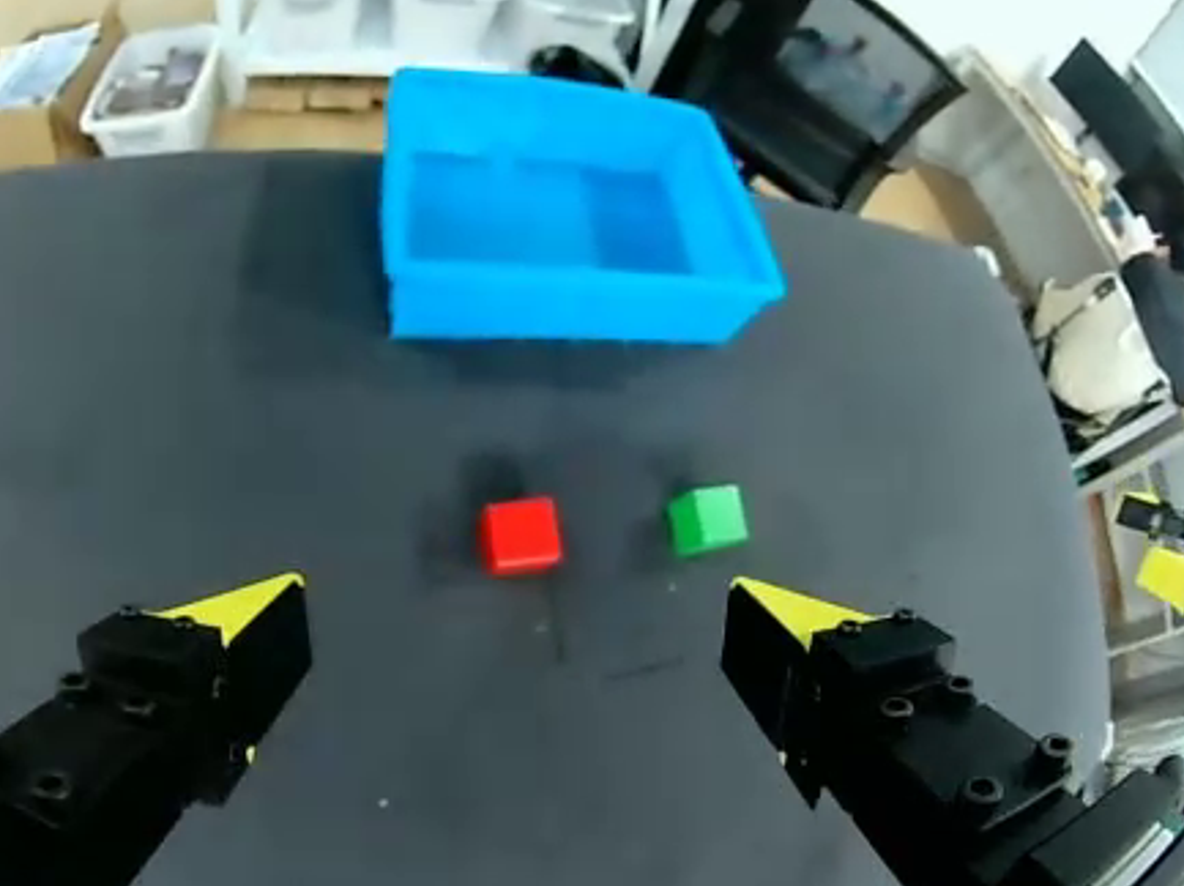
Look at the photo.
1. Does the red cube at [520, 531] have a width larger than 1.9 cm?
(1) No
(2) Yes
(2)
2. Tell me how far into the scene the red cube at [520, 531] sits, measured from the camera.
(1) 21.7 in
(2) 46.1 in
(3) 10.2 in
(3)
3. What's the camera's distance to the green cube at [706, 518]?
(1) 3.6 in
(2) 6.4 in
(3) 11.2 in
(3)
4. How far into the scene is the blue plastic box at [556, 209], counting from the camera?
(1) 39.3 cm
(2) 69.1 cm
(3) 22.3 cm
(1)
